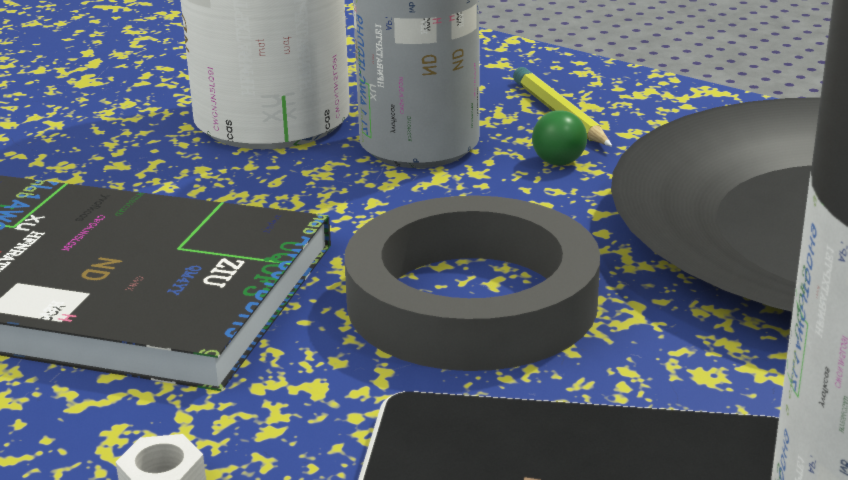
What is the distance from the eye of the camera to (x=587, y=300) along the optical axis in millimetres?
544

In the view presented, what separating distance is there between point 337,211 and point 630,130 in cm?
17.9

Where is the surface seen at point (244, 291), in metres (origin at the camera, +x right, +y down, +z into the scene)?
(-0.074, 0.021, 0.554)

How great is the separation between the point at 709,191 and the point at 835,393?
0.343 meters

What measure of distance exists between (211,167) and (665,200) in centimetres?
23.6

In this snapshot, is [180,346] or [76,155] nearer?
[180,346]

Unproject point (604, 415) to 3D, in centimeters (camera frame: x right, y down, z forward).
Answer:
(6.5, 6.3, 48.7)

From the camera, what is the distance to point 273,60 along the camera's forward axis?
2.265 ft

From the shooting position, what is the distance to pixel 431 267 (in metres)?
0.602

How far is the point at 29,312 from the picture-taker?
54.3cm

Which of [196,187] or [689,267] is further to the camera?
[196,187]

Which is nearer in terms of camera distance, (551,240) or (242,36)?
(551,240)

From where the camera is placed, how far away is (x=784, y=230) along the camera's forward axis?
618 millimetres

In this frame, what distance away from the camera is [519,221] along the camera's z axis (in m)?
0.592

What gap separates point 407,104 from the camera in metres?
0.672

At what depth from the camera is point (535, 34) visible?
3.318m

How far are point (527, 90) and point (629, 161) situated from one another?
14.6 cm
